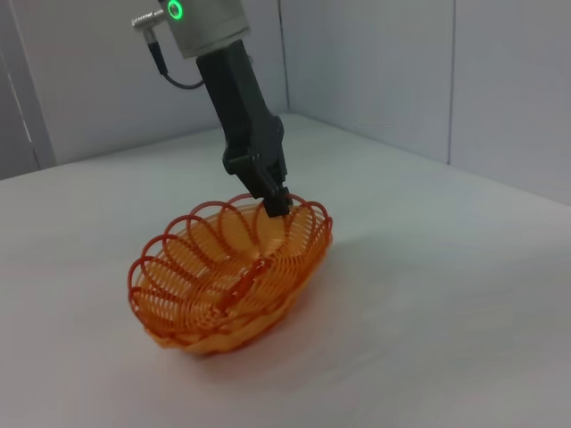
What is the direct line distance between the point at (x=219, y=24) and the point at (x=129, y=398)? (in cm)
~24.8cm
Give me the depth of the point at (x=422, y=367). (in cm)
~33.8cm
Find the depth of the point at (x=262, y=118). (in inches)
~15.8in
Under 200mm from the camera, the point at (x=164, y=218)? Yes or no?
no
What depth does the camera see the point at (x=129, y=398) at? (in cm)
~34.0cm
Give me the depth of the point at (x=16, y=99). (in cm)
~109.8cm
